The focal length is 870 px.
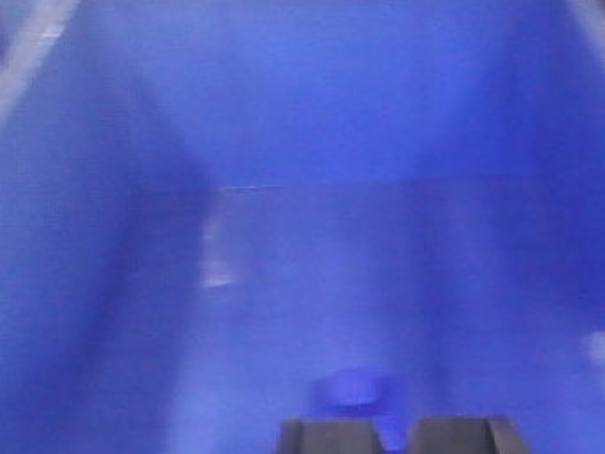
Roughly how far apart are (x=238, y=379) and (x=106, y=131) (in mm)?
207

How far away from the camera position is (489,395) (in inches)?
19.52

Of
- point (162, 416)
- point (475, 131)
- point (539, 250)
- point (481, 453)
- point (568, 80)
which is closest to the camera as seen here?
point (481, 453)

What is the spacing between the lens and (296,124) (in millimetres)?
659

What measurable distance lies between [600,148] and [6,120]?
0.322m

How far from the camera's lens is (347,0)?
1.989 feet

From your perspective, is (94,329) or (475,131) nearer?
(94,329)

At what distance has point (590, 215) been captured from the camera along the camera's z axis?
51.4 centimetres

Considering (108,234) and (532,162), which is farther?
(532,162)

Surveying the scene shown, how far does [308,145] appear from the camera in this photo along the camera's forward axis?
0.668m

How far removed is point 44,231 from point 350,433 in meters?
0.427

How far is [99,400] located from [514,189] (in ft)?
1.104

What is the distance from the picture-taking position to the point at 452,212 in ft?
2.106

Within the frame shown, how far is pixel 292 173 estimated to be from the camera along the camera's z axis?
2.235ft

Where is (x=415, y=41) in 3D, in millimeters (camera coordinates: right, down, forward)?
(81, -133, 619)

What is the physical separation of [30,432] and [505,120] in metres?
0.391

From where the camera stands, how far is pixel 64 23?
0.566m

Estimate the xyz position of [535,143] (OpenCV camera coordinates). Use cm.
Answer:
(17.8, -6.4, 65.2)

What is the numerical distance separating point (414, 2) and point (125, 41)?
203 millimetres

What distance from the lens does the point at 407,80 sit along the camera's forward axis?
0.635 m

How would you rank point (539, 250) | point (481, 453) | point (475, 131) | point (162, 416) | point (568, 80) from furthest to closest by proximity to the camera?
point (475, 131)
point (539, 250)
point (568, 80)
point (162, 416)
point (481, 453)

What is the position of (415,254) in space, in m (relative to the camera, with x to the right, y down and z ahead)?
(0.080, 0.019, 0.608)

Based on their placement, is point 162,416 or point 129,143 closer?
point 162,416
